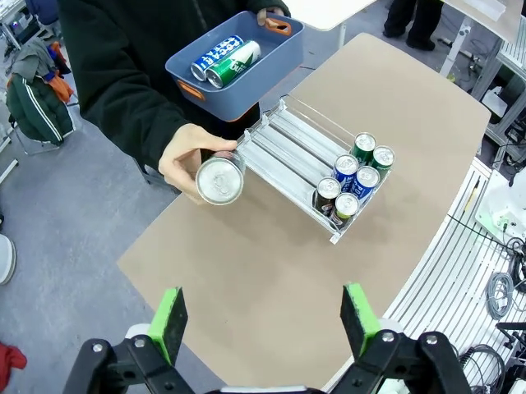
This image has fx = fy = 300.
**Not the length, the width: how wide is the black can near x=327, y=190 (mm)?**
44 millimeters

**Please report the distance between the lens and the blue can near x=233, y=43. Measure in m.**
0.598 meters

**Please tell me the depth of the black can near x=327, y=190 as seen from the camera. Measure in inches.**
24.4 inches

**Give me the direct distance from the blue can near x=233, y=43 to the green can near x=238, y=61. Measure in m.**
0.059 meters

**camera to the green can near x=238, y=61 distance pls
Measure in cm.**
58.7 centimeters

